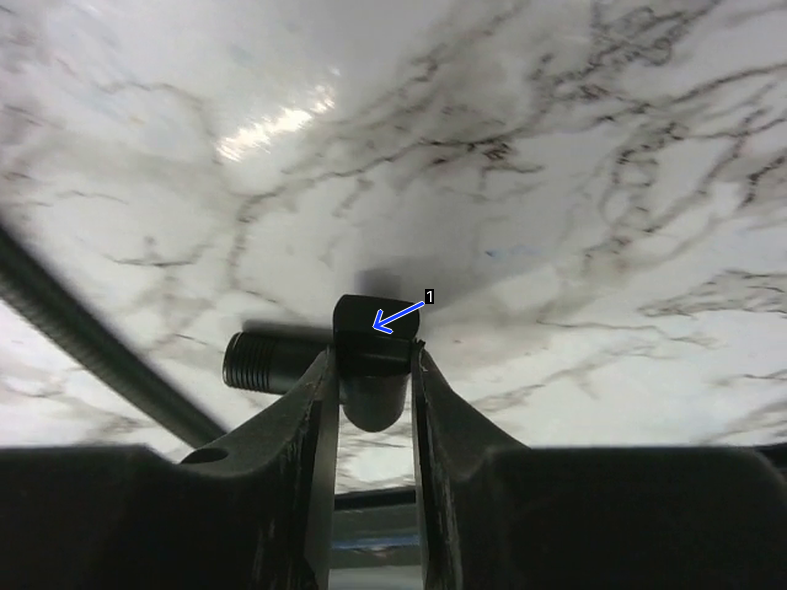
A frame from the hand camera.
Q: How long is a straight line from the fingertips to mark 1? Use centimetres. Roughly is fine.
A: 2 cm
